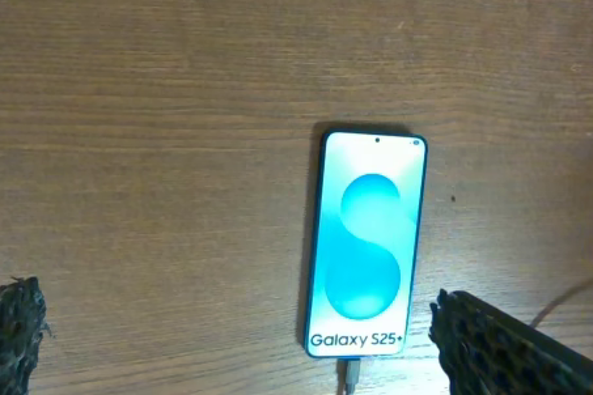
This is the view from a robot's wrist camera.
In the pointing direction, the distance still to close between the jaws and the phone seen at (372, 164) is 7.3 in.
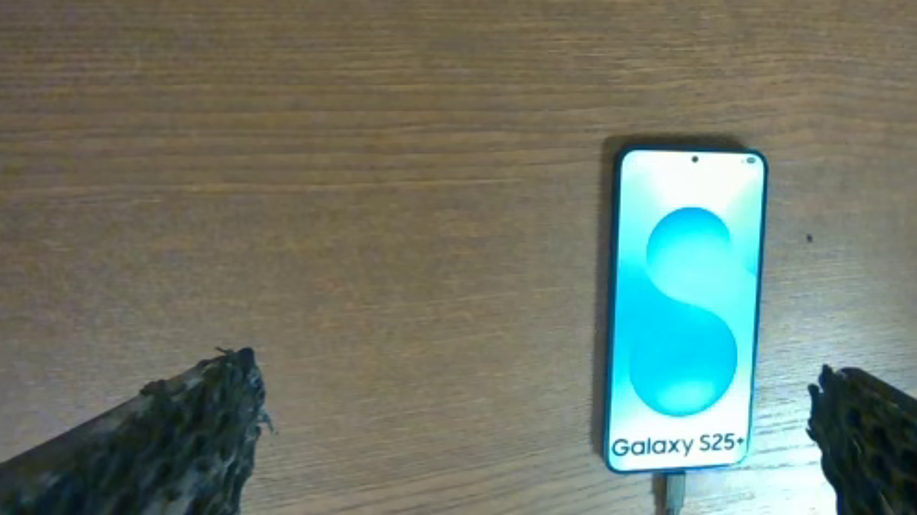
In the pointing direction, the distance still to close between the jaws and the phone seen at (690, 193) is 7.3 in.
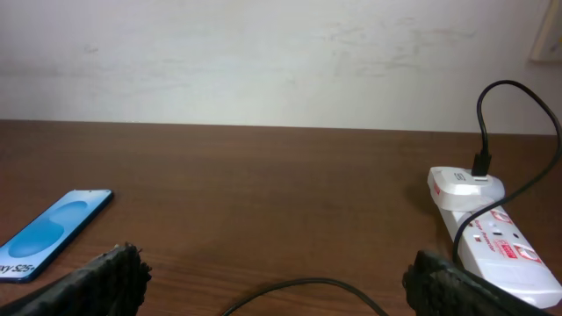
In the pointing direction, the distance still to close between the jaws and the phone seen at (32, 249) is 7.2 in.
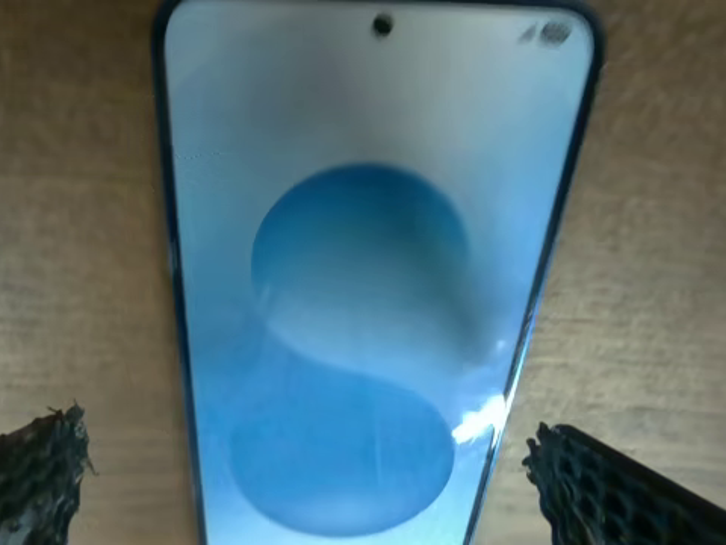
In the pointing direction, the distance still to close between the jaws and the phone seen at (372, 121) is 1.1 in.
